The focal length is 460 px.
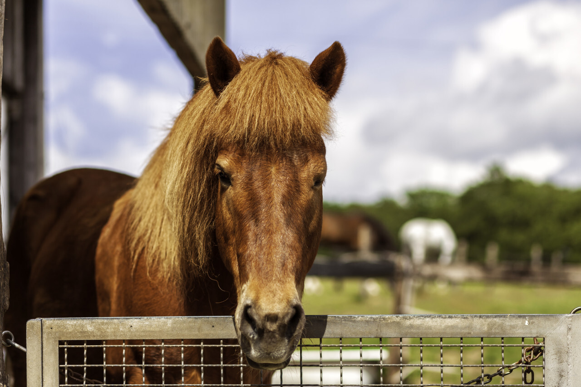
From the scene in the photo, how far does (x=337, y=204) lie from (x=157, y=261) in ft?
113

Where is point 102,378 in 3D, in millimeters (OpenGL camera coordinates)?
(-975, -962, -2396)

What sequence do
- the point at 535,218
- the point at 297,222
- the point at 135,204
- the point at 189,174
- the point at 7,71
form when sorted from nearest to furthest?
1. the point at 297,222
2. the point at 189,174
3. the point at 135,204
4. the point at 7,71
5. the point at 535,218

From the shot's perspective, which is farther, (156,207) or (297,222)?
(156,207)

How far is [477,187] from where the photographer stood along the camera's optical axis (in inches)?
1353

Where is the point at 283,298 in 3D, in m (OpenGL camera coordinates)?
(-0.02, -0.32, -1.41)

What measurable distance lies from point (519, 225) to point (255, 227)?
31.3 metres

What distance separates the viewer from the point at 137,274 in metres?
2.16

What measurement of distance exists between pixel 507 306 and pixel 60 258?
1052 centimetres

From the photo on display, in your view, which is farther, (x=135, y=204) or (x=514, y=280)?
(x=514, y=280)

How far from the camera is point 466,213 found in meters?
31.3

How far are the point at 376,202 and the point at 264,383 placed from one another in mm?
39061

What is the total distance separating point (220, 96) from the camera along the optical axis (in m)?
1.82

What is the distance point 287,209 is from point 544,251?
2948 centimetres

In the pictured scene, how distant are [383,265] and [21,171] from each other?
451 centimetres

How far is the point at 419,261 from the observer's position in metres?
18.9

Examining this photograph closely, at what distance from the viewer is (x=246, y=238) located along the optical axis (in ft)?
5.20

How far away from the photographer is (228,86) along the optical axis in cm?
182

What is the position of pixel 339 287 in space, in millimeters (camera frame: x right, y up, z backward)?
(1799, -3431, -16844)

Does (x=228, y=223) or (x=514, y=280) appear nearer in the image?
(x=228, y=223)

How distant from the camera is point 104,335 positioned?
4.86 feet

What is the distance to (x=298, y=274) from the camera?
154 centimetres

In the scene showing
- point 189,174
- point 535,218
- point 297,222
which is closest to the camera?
point 297,222
